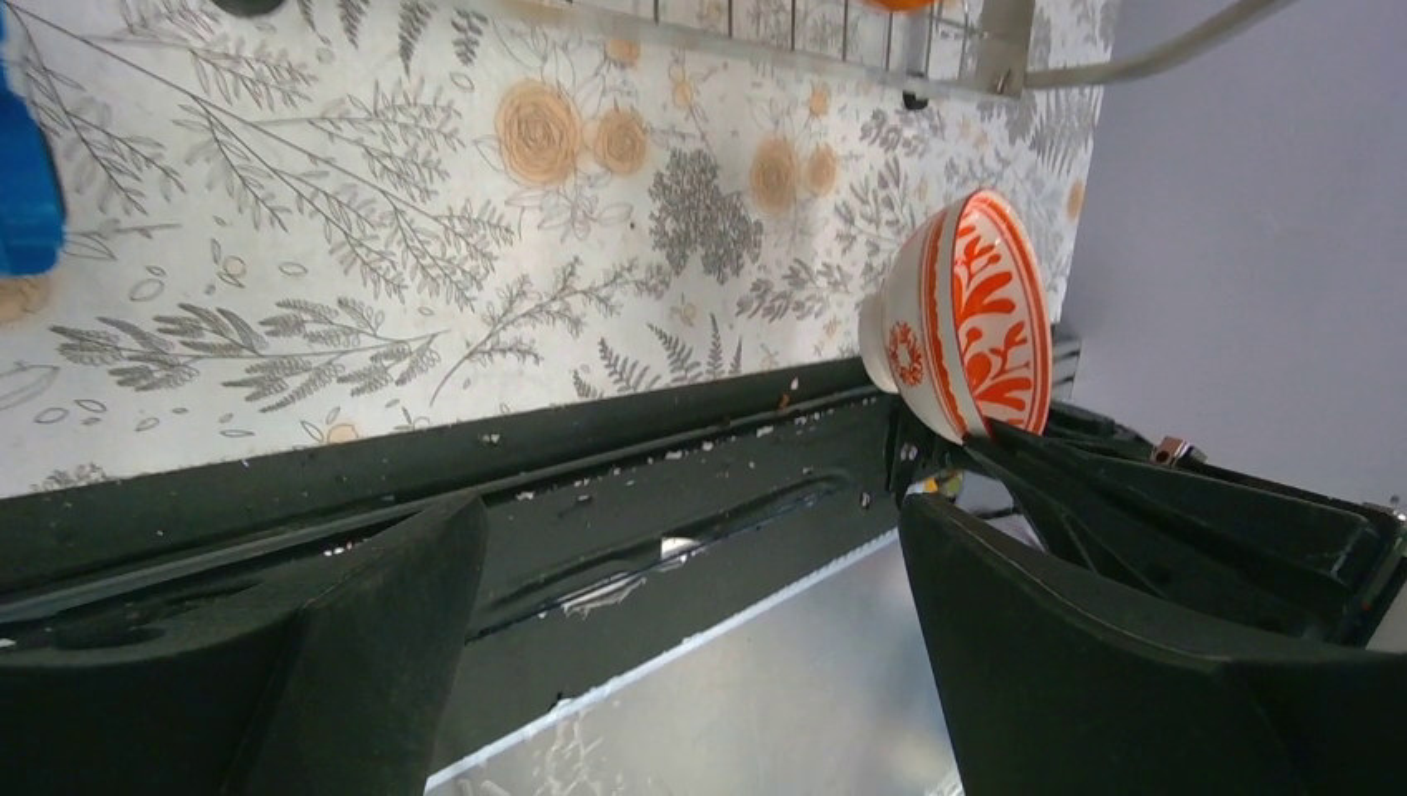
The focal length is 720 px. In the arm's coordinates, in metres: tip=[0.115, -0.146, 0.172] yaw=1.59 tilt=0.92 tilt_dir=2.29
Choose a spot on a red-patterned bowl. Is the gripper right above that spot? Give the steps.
Red-patterned bowl: at (954, 327)
Spot straight below the gripper: (382, 353)
Error right in the picture ≈ 0.154 m
Error up in the picture ≈ 0.008 m
Picture right, in the arm's axes = (cos(yaw), sin(yaw)) = (cos(1.59), sin(1.59)) = (-0.019, 1.000)
Picture up, in the arm's axes = (-sin(yaw), cos(yaw)) = (-1.000, -0.019)
Move = error right × picture right + error up × picture up = 0.154 × (-0.019, 1.000) + 0.008 × (-1.000, -0.019) = (-0.011, 0.154) m
Goal = tip + move = (0.115, -0.146) + (-0.011, 0.154) = (0.104, 0.008) m
Distance to move = √((-0.011)² + 0.154²) = 0.154 m
Lined up (within 0.02 m)? 0.154 ≥ 0.02, so no
